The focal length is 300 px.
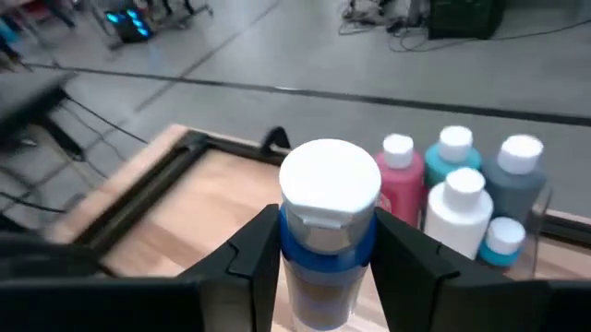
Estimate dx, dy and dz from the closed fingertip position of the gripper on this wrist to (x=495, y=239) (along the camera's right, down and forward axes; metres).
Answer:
(0.169, 0.046, 0.158)

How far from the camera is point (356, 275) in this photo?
95 millimetres

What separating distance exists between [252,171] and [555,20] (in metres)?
2.94

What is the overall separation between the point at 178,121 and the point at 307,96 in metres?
1.09

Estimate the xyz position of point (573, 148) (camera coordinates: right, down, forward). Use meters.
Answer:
(1.382, -0.097, 1.477)

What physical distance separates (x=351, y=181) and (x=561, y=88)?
7.771ft

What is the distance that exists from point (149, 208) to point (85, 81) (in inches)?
158.84

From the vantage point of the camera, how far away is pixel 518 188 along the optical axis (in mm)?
256

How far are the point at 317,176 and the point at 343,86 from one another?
2.35m

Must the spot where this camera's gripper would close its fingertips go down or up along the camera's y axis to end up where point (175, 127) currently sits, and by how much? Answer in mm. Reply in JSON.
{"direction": "up", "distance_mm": 116}

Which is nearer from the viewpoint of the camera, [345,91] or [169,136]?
[169,136]

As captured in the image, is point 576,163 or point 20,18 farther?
point 20,18

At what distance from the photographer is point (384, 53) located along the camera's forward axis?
2539 millimetres

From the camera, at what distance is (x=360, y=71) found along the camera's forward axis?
2.42 m

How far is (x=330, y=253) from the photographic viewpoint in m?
0.09

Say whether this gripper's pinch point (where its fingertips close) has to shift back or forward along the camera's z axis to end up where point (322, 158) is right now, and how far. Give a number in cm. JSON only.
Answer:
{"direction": "back", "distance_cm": 2.2}

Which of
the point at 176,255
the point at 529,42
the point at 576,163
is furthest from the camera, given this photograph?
the point at 529,42

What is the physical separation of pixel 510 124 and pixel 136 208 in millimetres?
1912

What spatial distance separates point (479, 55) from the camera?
220.5 cm

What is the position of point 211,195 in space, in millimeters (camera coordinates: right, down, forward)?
(-153, 51, 540)

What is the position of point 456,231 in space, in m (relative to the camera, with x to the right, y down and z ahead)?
(0.133, 0.053, 0.246)

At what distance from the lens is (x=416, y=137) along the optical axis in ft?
5.76

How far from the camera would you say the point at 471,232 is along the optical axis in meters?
0.25

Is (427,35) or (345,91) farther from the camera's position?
(427,35)

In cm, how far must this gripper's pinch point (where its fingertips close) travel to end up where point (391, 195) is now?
21.8

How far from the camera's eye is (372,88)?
220.5 centimetres

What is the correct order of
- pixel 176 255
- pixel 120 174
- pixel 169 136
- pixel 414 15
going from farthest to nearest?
pixel 414 15
pixel 169 136
pixel 120 174
pixel 176 255
